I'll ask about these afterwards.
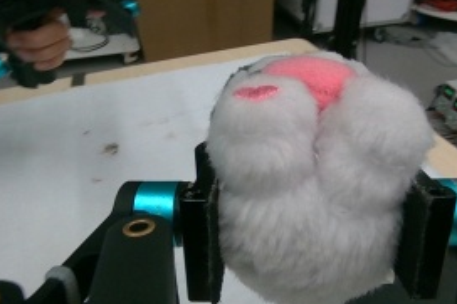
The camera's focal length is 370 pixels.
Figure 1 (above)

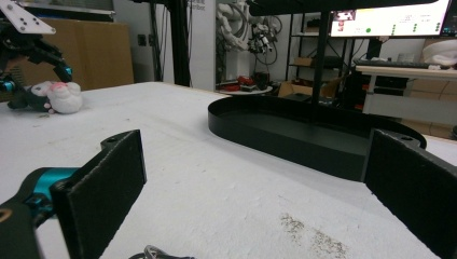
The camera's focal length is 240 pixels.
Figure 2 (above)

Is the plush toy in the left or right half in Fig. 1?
right
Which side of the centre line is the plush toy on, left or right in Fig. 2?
left
